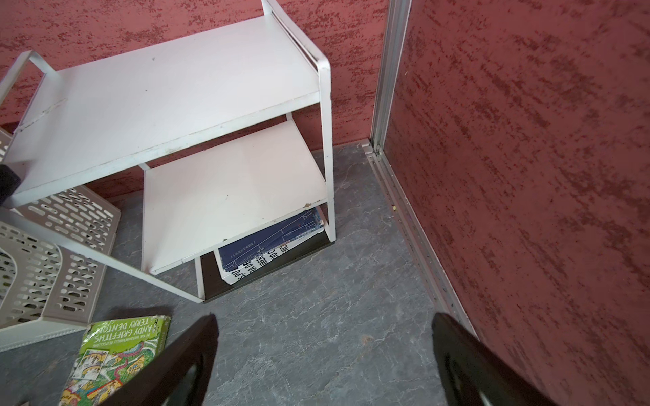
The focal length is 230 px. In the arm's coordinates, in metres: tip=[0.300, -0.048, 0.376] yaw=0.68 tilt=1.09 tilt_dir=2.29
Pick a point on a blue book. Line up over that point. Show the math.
Blue book: at (271, 245)
Spot straight below the gripper: (339, 364)
Gap right in the picture ≈ -0.122 m
Gap up in the picture ≈ 0.173 m
Picture right, in the arm's axes = (cos(yaw), sin(yaw)) = (cos(0.68), sin(0.68)) = (0.778, 0.629)
Picture up, in the arm's axes = (-sin(yaw), cos(yaw)) = (-0.629, 0.778)
Move = gap right · picture right + gap up · picture up = -0.122 · (0.778, 0.629) + 0.173 · (-0.629, 0.778) = (-0.204, 0.058) m
New position = tip + move = (0.300, -0.048) + (-0.204, 0.058) = (0.096, 0.010) m
Distance to move = √((-0.204)² + 0.058²) = 0.212 m
Lined up before the move (within 0.02 m)? 0.212 ≥ 0.02, so no
